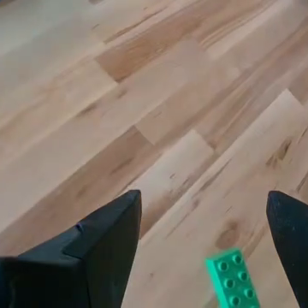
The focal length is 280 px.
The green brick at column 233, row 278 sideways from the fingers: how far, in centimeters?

Close to 3.5 centimeters right.

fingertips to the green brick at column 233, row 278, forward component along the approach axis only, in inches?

The green brick at column 233, row 278: 4.2 inches.

